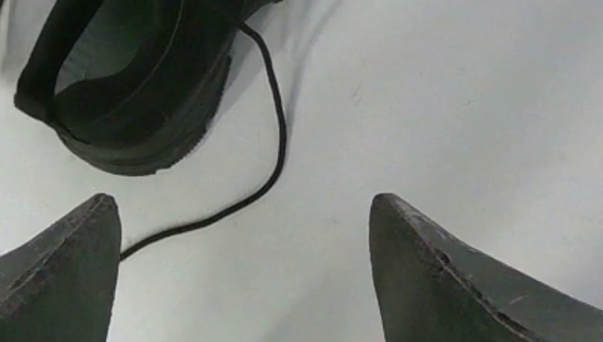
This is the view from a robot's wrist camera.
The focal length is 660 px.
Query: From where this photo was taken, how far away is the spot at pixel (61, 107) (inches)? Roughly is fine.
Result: 13 inches.
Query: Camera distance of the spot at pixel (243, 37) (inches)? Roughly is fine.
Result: 16 inches.
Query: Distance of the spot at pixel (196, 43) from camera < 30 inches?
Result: Yep.
